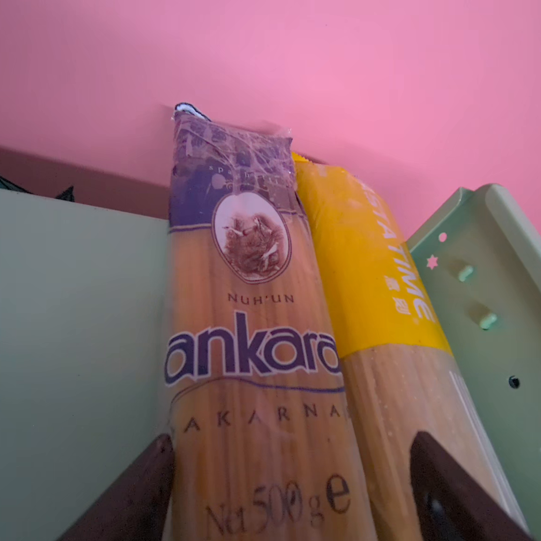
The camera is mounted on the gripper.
- Does a push to the left in the image carry the yellow-ended pack seen at (375, 290) toward or away from the blue-ended Ankara pack seen at (254, 339)?
(A) toward
(B) away from
- (A) toward
- If this photo were rotated a quarter turn counterclockwise, would the yellow-ended pack seen at (375, 290) end up above or below the blue-ended Ankara pack seen at (254, 339)?
(A) above
(B) below
- (A) above
